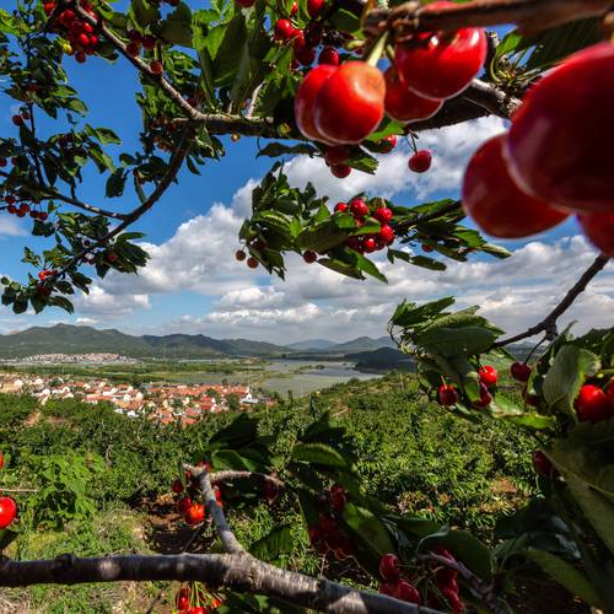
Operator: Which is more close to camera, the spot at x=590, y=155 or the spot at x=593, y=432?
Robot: spot at x=590, y=155
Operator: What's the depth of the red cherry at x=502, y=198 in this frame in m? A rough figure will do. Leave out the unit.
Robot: 0.11
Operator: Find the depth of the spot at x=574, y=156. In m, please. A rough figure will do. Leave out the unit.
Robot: 0.10
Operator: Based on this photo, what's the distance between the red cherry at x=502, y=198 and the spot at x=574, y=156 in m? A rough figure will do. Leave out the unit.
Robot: 0.02
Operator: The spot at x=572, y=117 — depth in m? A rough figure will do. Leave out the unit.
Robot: 0.09
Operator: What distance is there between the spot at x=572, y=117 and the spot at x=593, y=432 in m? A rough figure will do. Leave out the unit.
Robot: 0.13
